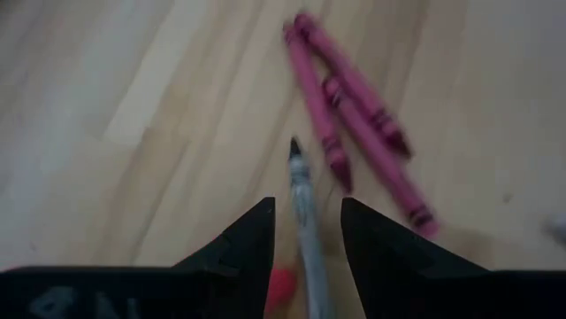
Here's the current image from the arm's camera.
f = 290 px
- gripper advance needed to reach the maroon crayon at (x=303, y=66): 4 cm.
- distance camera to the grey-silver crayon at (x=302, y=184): 12 cm.
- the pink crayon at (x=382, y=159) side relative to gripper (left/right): Right.
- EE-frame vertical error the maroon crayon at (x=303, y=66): Up by 5 cm.
